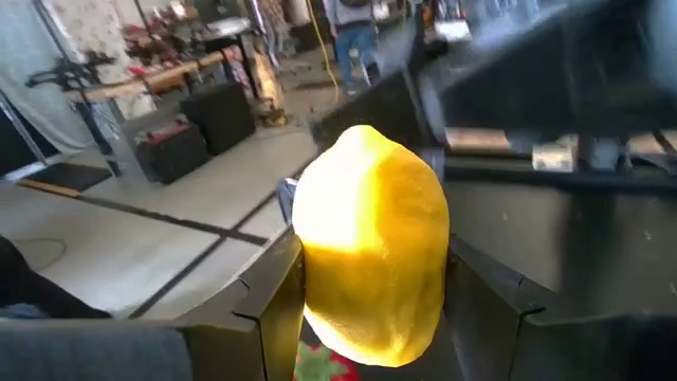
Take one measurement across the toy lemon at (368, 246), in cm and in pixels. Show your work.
Physical size ≈ 4.0 cm
Edge pixels: (303, 246), (447, 246)
Size in the image = 447 - 303 = 144 px
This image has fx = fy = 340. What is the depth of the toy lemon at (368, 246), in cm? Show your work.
Depth = focal length × physical size / size in the image = 340 × 4.0 / 144 = 9.4 cm
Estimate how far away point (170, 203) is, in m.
2.66
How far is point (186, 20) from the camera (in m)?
3.82
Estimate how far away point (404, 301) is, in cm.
8.9
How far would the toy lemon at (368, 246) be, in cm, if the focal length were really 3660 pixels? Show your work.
Depth = focal length × physical size / size in the image = 3660 × 4.0 / 144 = 101.7 cm
